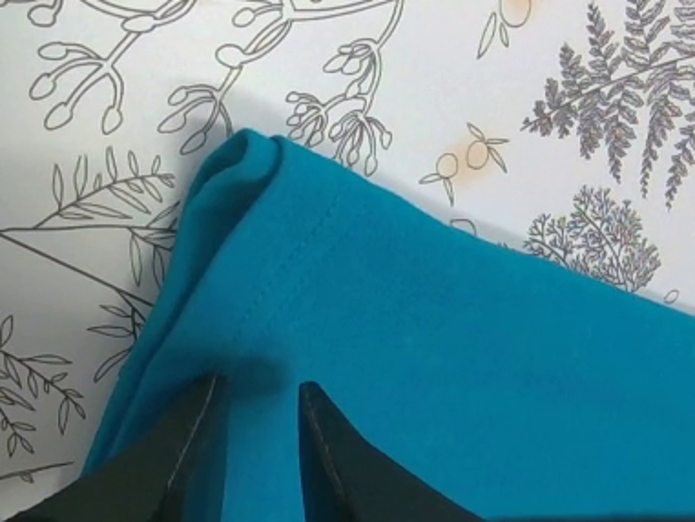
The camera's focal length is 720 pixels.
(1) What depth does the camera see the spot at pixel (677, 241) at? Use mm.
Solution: The camera is 224 mm from the spot at pixel (677, 241).
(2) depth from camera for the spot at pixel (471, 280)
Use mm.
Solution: Somewhere near 173 mm.
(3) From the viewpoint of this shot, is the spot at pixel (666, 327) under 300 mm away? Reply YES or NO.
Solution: YES.
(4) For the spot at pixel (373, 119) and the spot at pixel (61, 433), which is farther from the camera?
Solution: Probably the spot at pixel (373, 119).
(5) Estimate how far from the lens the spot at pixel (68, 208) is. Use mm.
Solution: It's about 125 mm away.
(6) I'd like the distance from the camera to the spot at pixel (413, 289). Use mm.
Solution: Looks like 165 mm.
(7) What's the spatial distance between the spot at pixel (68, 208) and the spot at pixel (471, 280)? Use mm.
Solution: ~94 mm
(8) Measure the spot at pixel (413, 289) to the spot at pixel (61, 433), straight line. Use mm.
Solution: Estimated: 82 mm.
